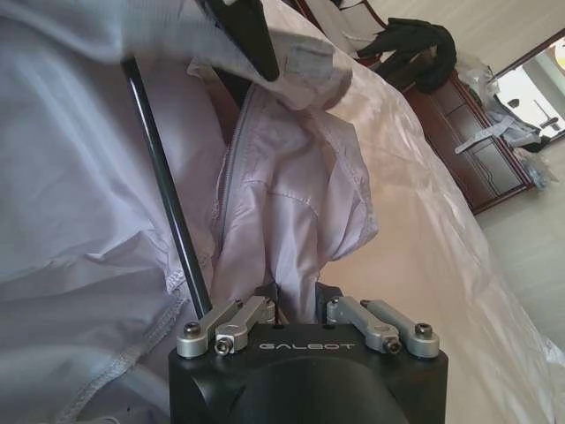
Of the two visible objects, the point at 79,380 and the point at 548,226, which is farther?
the point at 548,226

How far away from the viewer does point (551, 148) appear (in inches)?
104.92

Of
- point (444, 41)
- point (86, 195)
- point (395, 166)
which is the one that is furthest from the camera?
point (444, 41)

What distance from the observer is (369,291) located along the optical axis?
38.7cm

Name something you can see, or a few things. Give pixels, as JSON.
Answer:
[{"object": "fabric", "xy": [282, 195]}]

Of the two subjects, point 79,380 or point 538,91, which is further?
point 538,91

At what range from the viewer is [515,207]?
2.824 meters

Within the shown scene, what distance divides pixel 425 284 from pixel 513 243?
290.5 cm

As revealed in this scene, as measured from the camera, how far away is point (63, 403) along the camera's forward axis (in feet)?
0.458

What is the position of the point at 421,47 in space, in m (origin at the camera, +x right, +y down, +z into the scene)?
(1.015, -1.182, 2.435)

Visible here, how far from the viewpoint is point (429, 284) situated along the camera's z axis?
51.7cm

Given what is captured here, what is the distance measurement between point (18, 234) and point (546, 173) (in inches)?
117.65

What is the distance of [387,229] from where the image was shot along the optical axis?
511mm

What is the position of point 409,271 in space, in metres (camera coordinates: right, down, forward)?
(0.183, 0.081, 0.482)

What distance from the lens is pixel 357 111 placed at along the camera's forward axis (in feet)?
2.471

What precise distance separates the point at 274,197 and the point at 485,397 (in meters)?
0.438

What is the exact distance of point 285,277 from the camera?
196 mm

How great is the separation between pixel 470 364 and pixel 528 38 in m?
3.229
